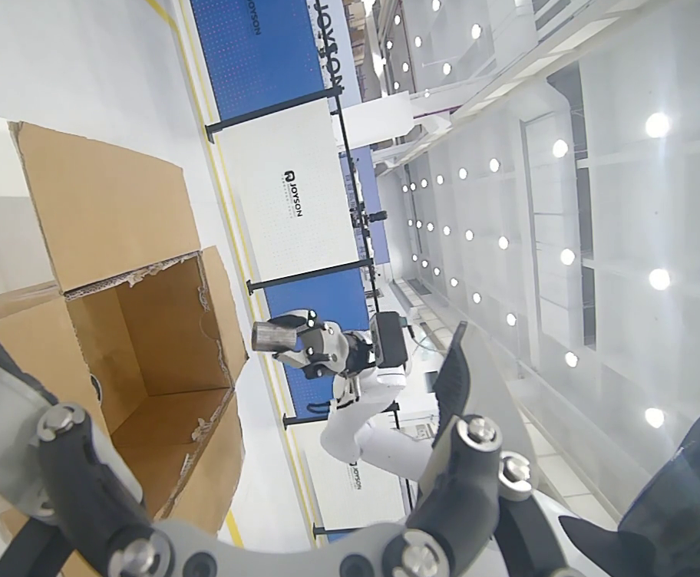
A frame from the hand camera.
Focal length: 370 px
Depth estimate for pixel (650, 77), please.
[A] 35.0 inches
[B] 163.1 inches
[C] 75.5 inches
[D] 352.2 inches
B
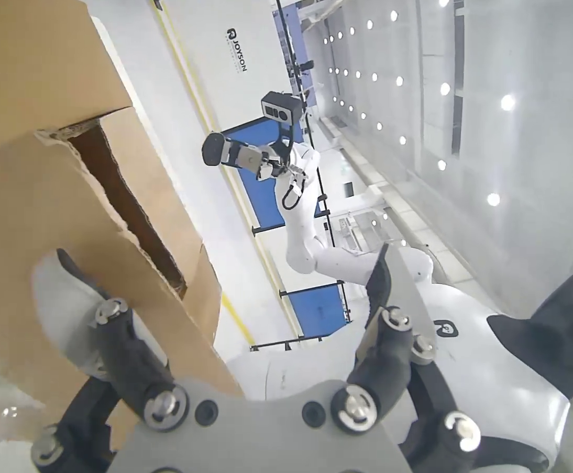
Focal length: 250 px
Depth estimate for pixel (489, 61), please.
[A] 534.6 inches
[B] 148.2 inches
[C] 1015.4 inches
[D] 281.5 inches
B
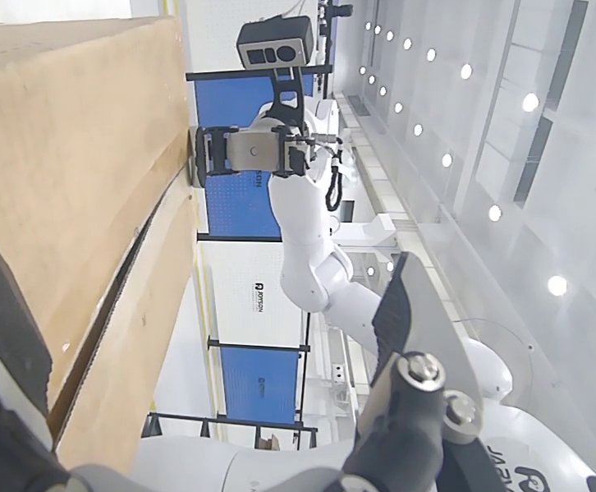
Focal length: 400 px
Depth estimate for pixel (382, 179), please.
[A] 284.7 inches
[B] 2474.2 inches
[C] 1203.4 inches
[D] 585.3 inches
A
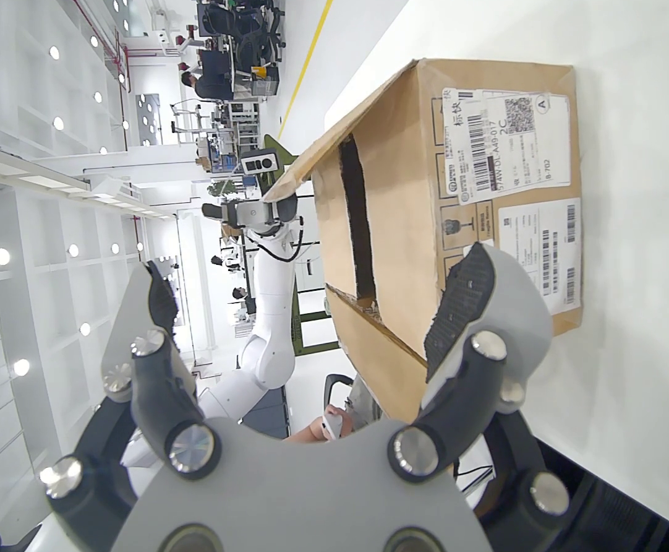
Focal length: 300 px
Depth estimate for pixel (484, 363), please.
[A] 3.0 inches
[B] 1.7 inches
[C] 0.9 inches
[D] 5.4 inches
A
